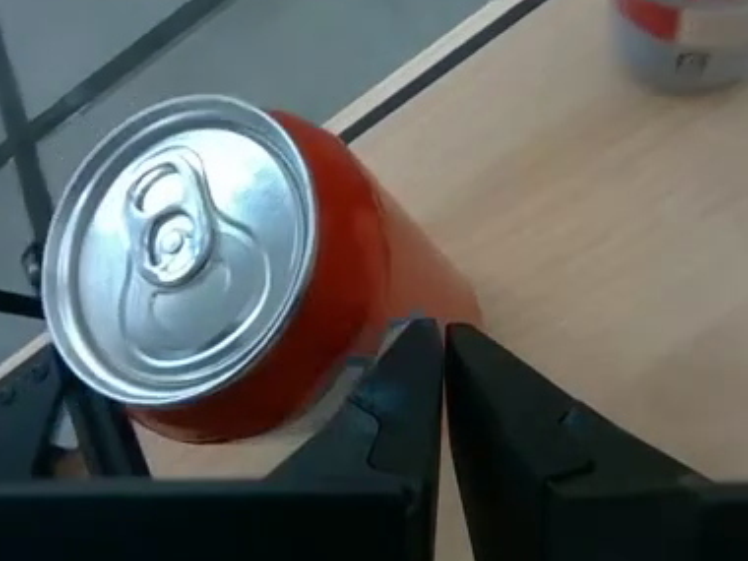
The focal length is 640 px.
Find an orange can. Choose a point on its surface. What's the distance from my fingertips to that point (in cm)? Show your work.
Where the fingertips would meet: pixel (442, 347), depth ≈ 11.0 cm
Orange can: pixel (241, 268), depth ≈ 10.0 cm
Ahead = object depth − fingertip depth = 10.0 − 11.0 = -1.0 cm
Right of the fingertips ≈ -3.2 cm
Down from the fingertips ≈ -1.4 cm
Straight-line distance = √(ahead² + right² + down²) = √((-1.0)² + (-3.2)² + (-1.4)²) = 3.6 cm
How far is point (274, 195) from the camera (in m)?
0.102
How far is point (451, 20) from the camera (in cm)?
129.2
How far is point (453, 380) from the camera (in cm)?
8.8
